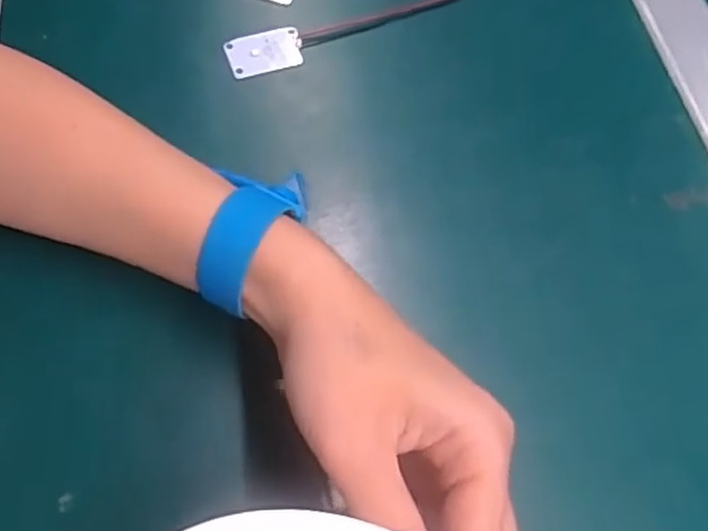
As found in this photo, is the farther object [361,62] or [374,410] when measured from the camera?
[361,62]

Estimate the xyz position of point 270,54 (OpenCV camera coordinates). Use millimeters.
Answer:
(-43, -109, 337)

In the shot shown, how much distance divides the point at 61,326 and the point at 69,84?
97 millimetres

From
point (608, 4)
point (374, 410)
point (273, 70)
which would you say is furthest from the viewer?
point (608, 4)

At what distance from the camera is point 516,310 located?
0.992 feet

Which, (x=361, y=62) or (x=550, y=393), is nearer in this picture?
(x=550, y=393)

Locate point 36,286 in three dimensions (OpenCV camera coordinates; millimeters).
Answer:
(-131, 8, 270)

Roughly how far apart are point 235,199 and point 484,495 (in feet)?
0.395

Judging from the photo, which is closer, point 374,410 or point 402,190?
point 374,410

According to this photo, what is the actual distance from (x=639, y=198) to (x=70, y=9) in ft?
0.987

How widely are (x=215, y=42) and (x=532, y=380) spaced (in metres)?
0.216

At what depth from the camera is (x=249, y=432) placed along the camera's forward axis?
0.876 ft

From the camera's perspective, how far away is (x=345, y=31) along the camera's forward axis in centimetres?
35.0

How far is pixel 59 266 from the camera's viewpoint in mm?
272

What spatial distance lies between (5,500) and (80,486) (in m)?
0.025

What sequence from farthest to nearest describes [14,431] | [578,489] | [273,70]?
[273,70] > [578,489] > [14,431]

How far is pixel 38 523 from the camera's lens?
245 mm

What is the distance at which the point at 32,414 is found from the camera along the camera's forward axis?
0.833ft

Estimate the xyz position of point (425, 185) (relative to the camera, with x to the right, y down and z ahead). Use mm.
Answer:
(32, -38, 318)

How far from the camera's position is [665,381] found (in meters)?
0.301

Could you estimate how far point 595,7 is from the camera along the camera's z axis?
1.251 feet

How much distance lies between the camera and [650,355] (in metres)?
0.304

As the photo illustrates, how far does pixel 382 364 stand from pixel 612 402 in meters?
0.126
